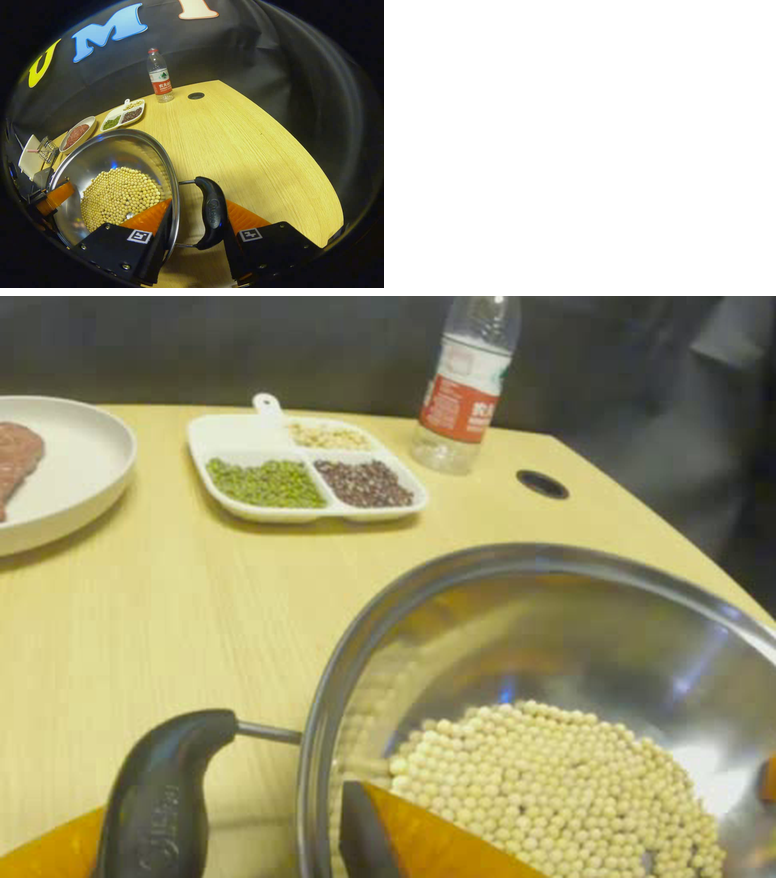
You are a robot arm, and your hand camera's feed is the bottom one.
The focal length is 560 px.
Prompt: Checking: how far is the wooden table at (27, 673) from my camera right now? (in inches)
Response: The wooden table at (27, 673) sits about 7.8 in away.

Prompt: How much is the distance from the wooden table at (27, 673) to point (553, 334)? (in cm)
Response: ~68.1 cm

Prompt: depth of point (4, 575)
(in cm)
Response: Depth: 23.9 cm.

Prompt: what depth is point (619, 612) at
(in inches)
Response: The camera is 10.0 in from point (619, 612).

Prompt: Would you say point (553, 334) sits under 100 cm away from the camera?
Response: yes

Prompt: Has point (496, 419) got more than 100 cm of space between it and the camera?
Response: no

